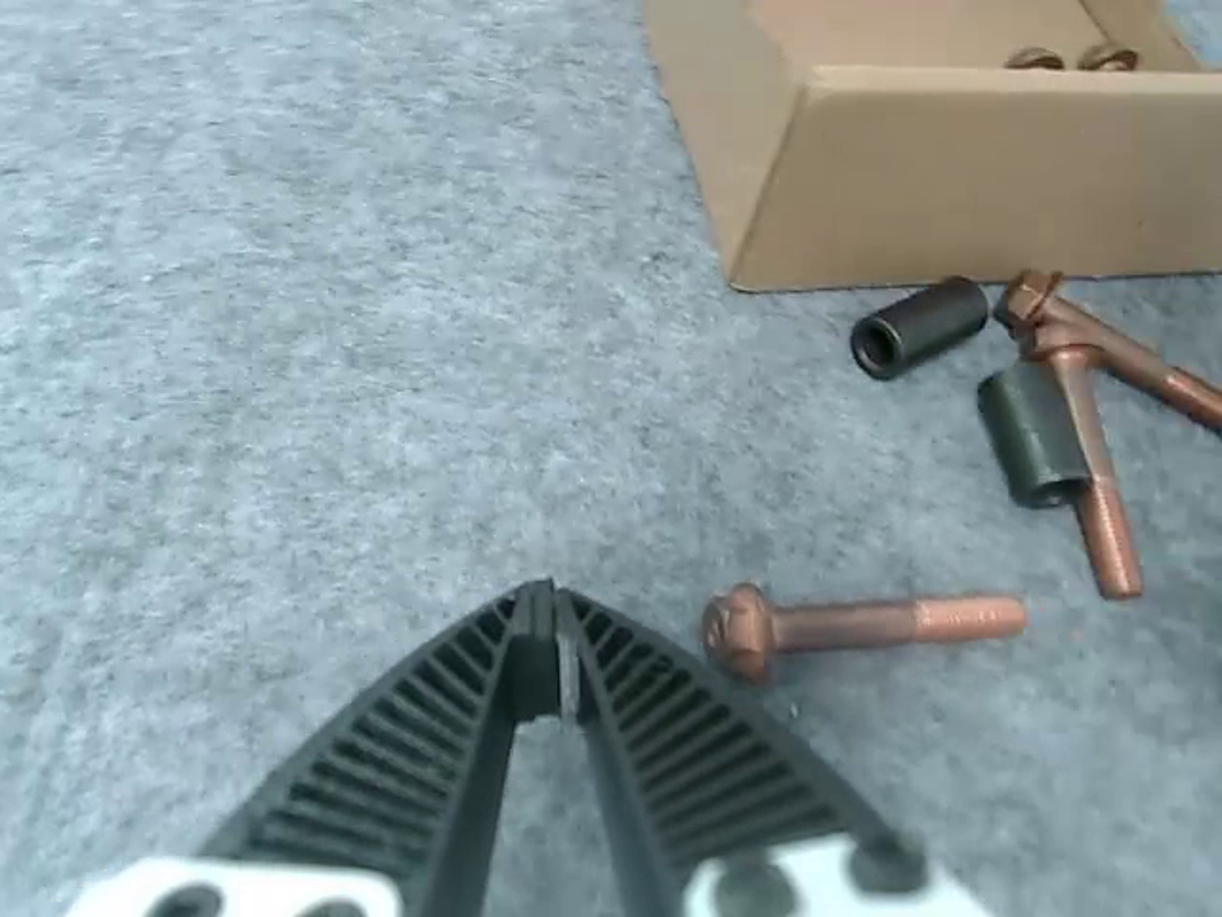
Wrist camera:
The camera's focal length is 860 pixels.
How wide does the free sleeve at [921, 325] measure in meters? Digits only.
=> 0.017
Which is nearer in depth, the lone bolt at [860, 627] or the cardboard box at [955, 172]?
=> lone bolt
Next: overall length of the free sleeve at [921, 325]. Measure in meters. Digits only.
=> 0.039
